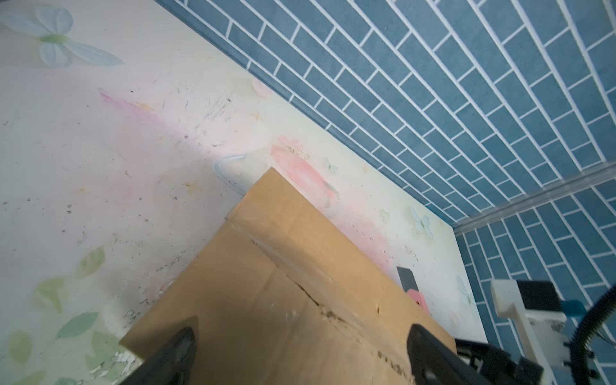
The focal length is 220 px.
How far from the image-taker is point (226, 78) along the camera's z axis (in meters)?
0.45

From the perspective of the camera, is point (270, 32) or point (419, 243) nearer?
point (270, 32)

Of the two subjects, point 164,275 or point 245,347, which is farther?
point 164,275

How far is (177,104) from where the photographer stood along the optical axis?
1.171 ft

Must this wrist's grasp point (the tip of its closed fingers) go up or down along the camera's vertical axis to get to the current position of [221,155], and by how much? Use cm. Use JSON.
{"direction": "up", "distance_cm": 13.6}

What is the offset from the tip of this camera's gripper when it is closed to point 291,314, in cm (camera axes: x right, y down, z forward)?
(-0.4, 0.1, 2.1)

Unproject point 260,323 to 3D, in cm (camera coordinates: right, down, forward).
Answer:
(-1.9, 5.1, 10.6)

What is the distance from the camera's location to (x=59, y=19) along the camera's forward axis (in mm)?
309

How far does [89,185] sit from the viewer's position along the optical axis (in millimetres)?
245

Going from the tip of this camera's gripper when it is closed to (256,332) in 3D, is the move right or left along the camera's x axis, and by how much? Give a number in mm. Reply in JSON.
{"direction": "left", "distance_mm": 20}

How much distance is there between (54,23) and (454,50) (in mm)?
678

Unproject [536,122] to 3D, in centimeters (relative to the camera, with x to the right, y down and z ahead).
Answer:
(58.0, -20.2, 52.9)

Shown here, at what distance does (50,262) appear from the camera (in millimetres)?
202

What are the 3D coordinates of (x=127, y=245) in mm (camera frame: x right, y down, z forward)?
(-192, 35, 240)

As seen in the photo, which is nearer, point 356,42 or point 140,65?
point 140,65

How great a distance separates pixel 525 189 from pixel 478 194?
0.12 metres

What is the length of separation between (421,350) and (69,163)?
0.36 meters

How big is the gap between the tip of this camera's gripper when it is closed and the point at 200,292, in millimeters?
47

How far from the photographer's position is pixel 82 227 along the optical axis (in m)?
0.23

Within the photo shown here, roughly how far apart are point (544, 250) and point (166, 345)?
945mm

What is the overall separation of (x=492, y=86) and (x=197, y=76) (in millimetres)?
631

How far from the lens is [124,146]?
0.28m

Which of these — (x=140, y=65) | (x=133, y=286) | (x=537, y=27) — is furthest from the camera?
(x=537, y=27)

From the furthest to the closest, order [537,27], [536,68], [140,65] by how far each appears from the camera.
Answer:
1. [536,68]
2. [537,27]
3. [140,65]

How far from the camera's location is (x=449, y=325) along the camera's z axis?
0.53 m

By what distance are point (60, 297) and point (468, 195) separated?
3.195 ft

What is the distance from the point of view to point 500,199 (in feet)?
2.40
